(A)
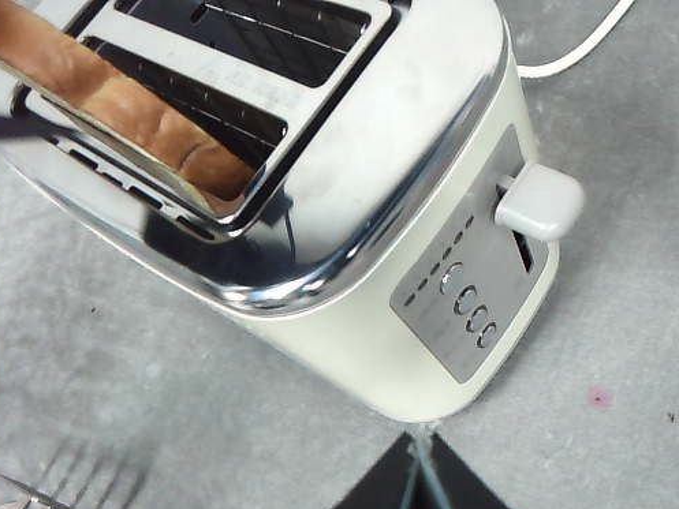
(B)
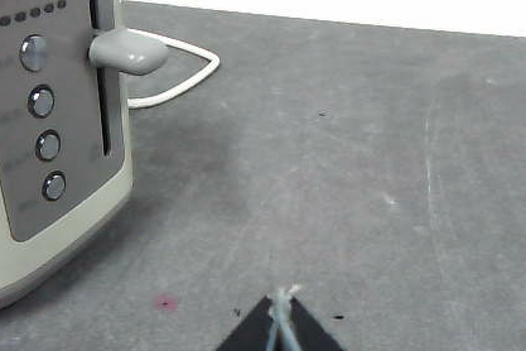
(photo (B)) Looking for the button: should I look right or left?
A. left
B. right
A. left
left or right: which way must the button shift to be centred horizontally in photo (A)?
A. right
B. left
B. left
